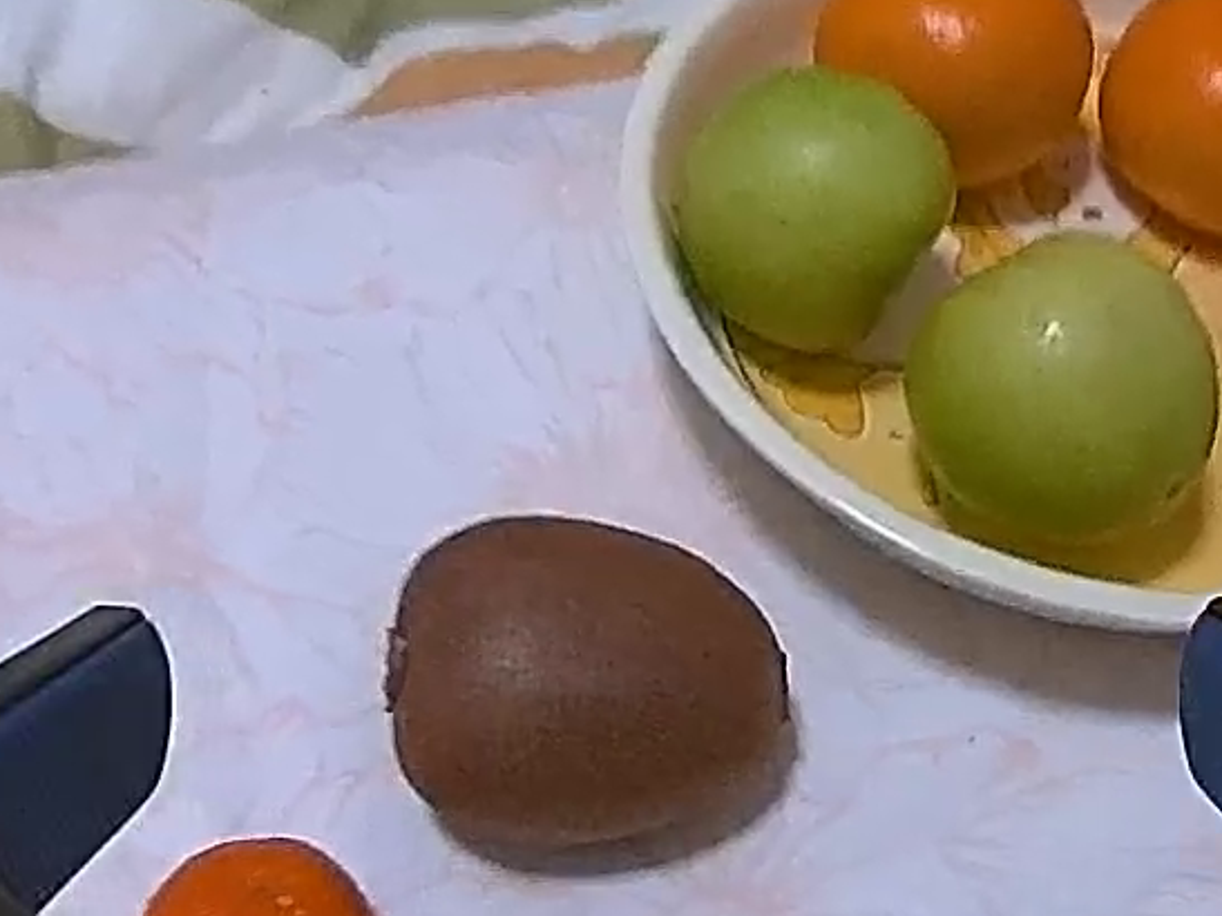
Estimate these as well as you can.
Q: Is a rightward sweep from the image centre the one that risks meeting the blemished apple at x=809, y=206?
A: Yes
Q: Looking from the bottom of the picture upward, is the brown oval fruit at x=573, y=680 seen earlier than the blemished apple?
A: Yes
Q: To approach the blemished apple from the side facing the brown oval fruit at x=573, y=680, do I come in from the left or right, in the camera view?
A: Left
